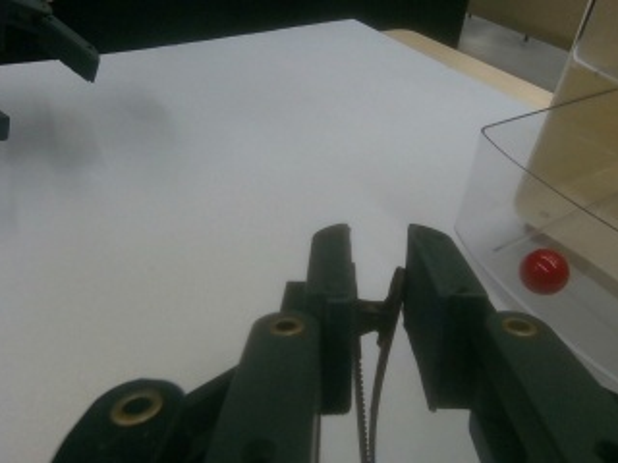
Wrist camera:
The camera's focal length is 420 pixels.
### Which lies at the greater depth: point 342,145 or the red knob at 545,271?
Point 342,145

### Find the distance between the red knob at 545,271 and point 95,269.
About 22.4 centimeters

### How far is point 267,209 from where the picture was taken?
About 27.6 centimeters

### If I'm looking through this camera, how far away is point 551,363?
About 5.8 centimeters

### How far off is point 524,49 from point 176,149?
About 234.4 centimeters

### Looking at this photo, is point 394,396 farther from the camera than point 176,149? True or false?
False

### how far away is point 524,49 from the camera in this shot
About 211.2 centimeters

### Based on this photo, what's the distance between point 551,363 and point 342,145?
About 28.9 centimeters

